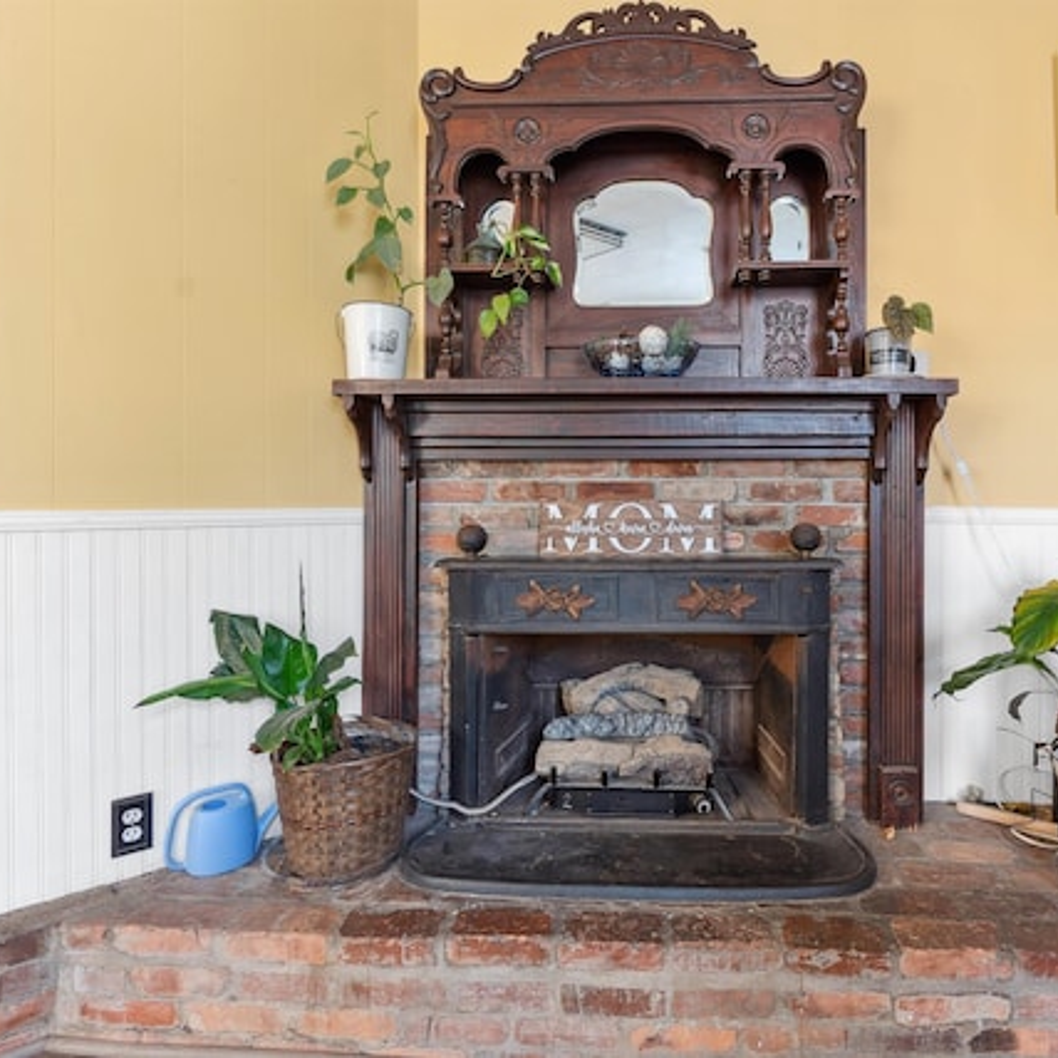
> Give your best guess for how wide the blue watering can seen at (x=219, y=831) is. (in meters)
Best guess: 0.234 m.
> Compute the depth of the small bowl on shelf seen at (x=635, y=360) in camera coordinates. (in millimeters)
The camera is 1780 mm from the small bowl on shelf seen at (x=635, y=360).
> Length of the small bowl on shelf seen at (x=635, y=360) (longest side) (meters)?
0.234 m end to end.
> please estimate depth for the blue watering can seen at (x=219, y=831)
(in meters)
1.547 m.
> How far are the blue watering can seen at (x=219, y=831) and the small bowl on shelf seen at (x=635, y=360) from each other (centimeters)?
Straight line: 125.8 cm.
